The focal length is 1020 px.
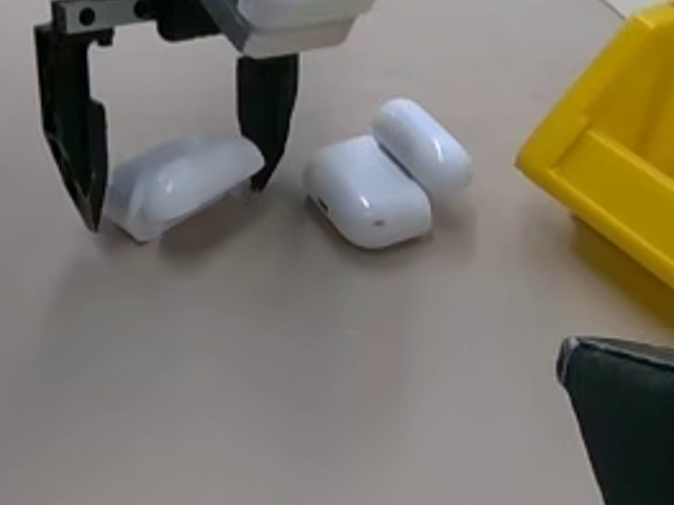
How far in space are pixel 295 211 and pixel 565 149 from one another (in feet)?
0.314

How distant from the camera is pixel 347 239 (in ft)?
1.208

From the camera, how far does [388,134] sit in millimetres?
378

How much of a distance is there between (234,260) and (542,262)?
10.6 centimetres

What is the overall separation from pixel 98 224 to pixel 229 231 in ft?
0.156

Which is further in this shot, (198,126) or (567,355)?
(198,126)

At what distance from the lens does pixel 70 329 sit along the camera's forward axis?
32.7cm

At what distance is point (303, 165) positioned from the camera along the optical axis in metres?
0.400

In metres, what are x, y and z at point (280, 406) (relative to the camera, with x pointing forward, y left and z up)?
(0.309, 0.018, -0.047)

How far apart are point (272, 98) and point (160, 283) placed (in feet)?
0.252

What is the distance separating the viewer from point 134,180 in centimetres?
35.2

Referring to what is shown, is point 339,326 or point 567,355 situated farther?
point 339,326

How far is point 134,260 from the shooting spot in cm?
35.5

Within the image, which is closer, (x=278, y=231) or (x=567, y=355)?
(x=567, y=355)

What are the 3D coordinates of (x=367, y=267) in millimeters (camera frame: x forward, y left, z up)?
(358, -10, -6)

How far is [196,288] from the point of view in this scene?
0.346 m

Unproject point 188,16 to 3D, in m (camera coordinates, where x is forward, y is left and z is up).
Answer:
(0.325, 0.048, 0.075)

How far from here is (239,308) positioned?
1.113ft

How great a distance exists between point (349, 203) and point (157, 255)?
7.0 cm

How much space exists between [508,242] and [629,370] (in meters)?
0.278

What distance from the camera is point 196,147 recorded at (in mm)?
359
